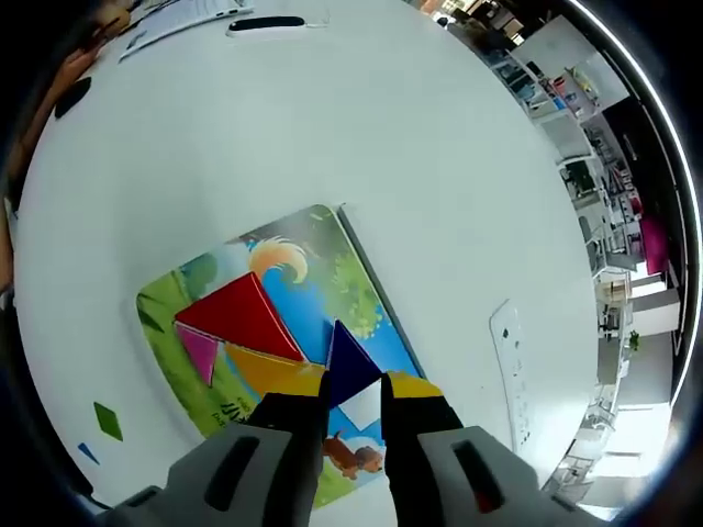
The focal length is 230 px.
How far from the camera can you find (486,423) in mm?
196

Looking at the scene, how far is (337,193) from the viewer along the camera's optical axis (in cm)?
18.2

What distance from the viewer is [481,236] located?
236 millimetres

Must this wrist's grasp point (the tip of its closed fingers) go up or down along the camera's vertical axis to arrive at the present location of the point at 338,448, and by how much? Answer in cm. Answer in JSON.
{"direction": "down", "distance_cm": 6.8}

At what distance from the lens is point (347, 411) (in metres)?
0.128

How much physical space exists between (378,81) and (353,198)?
0.197 metres

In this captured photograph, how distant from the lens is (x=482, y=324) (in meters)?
0.213

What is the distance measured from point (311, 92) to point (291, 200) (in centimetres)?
13.9

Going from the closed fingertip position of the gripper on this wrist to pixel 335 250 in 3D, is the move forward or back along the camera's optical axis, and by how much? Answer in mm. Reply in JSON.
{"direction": "forward", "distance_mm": 21}

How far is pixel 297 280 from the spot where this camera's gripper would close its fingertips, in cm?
6.6

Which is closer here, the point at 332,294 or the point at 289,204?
the point at 332,294

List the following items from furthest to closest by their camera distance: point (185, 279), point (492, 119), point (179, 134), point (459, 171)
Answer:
point (492, 119) → point (459, 171) → point (179, 134) → point (185, 279)

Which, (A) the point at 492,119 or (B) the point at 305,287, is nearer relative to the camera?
(B) the point at 305,287

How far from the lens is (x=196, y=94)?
0.149 meters

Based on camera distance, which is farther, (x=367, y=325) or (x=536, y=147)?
(x=536, y=147)

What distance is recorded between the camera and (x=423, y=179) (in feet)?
0.722

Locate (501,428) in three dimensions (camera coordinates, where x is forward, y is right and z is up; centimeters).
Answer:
(20.4, 19.6, -21.8)

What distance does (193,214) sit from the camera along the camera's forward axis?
140mm

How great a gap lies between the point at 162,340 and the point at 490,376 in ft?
0.988

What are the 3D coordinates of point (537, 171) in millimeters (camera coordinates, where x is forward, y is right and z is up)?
(369, 410, 209)

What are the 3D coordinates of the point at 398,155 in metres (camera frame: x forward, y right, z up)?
(0.215, 0.044, 0.111)

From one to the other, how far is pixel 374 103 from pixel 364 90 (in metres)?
0.026

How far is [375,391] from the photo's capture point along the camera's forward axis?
0.137 m

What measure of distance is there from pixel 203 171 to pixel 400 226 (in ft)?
0.567

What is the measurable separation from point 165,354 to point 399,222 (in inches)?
8.09

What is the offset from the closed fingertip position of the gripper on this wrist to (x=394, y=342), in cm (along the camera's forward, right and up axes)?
(2.1, 1.6, 0.4)

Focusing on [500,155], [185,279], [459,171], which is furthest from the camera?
[500,155]
